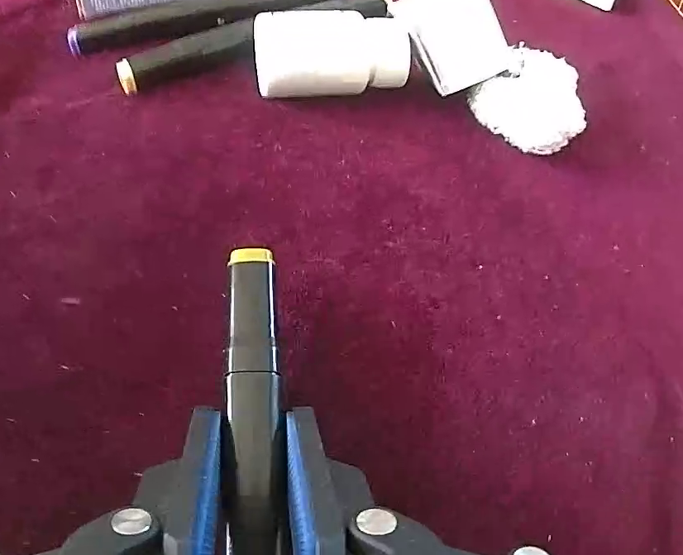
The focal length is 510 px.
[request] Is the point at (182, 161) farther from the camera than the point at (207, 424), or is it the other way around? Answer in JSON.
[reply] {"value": "point at (182, 161)"}
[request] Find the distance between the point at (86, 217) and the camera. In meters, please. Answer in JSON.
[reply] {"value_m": 0.164}
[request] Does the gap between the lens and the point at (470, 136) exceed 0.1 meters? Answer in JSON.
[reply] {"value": true}
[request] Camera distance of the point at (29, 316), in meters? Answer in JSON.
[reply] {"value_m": 0.141}
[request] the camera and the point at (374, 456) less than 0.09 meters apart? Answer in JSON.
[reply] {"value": false}
